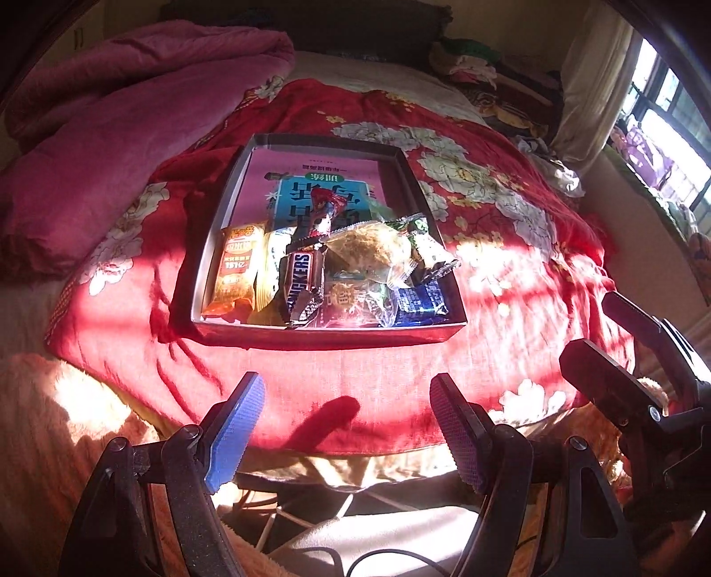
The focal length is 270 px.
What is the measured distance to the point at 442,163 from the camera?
1.358 ft

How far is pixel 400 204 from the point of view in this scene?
33.0 centimetres

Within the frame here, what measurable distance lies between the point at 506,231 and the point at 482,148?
36.3cm

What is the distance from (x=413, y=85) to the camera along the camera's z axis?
86.9 centimetres

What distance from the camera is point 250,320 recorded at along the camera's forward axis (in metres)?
0.197

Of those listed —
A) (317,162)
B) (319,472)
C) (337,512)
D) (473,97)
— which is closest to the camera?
(319,472)

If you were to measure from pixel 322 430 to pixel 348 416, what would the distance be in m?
0.023

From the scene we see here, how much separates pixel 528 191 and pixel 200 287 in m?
0.600

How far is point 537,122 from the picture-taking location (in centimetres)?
119.9

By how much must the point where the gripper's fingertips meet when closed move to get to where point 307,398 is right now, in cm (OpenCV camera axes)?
(-3.2, 3.7, 6.7)

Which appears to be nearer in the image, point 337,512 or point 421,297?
point 421,297

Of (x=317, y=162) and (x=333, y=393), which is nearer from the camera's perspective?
(x=333, y=393)

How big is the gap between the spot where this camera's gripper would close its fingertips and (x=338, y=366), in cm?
8.3

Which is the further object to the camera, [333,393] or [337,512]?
[337,512]

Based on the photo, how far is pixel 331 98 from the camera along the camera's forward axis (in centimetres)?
52.1

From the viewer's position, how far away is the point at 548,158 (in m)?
1.100

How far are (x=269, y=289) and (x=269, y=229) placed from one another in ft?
0.313

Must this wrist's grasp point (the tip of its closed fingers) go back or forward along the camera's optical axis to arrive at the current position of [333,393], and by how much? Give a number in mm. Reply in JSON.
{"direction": "forward", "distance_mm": 71}

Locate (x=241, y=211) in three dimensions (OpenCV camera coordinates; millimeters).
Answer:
(-120, -102, 276)

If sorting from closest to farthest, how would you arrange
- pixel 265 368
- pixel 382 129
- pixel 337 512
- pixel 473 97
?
pixel 265 368, pixel 337 512, pixel 382 129, pixel 473 97

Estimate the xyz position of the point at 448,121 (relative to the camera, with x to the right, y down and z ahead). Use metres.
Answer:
(0.270, -0.501, 0.596)

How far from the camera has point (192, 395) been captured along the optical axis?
0.181 metres

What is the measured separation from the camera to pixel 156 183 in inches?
10.91

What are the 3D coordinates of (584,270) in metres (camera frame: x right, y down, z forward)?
(0.422, -0.062, 0.358)

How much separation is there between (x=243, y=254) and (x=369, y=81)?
995 millimetres

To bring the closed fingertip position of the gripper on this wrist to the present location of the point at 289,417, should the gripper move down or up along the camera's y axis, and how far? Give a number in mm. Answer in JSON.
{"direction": "down", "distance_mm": 51}

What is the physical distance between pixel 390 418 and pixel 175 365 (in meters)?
0.180
